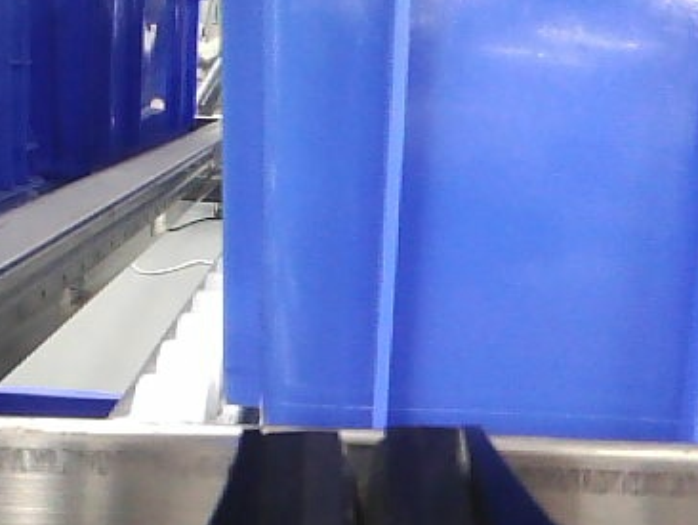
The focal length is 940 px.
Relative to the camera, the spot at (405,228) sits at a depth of 8.3 inches.
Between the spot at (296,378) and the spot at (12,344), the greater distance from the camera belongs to the spot at (12,344).
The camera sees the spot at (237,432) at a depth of 8.3 inches.
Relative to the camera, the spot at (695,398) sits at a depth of 8.6 inches.
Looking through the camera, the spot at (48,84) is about 25.6 inches away.
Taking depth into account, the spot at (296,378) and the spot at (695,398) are 3.6 inches apart.
